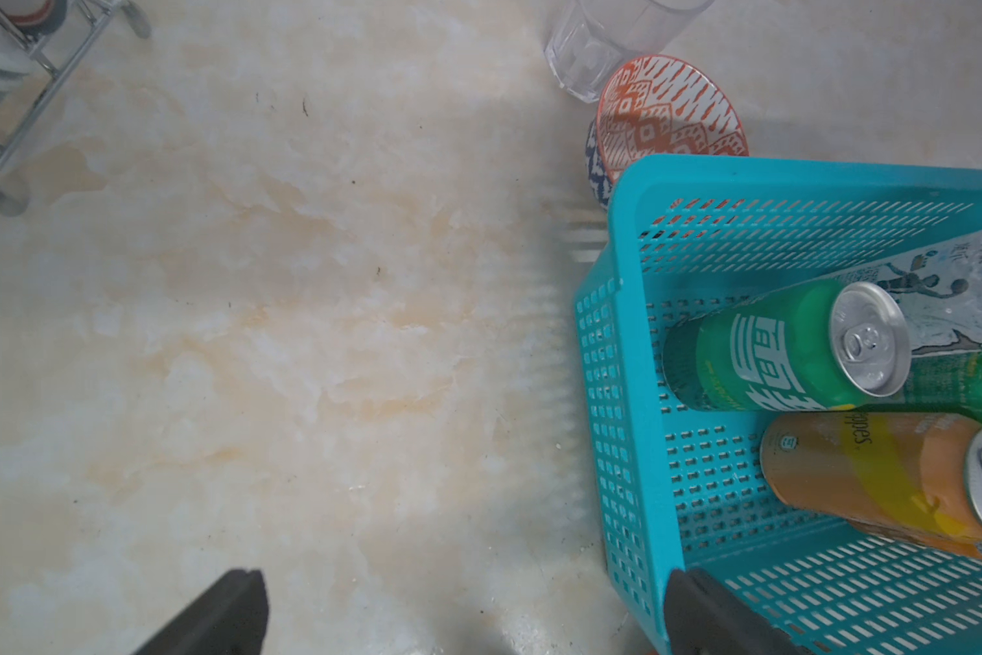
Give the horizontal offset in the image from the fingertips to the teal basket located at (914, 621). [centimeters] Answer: right by 26.8 cm
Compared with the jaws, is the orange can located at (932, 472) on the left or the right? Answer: right
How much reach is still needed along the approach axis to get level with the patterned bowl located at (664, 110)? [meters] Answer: 0.272 m
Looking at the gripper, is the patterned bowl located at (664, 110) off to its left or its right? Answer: right
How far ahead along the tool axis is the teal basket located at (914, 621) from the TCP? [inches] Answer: 3.5 in
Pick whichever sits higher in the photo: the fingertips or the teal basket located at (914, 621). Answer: the fingertips
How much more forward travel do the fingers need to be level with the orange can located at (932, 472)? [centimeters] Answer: 10.8 cm
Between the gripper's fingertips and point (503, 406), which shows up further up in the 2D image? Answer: point (503, 406)
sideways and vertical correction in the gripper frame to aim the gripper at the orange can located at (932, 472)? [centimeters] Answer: right by 25.0 cm / down by 7.5 cm
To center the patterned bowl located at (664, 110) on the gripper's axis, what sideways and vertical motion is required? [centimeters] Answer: right by 14.9 cm / up by 7.9 cm
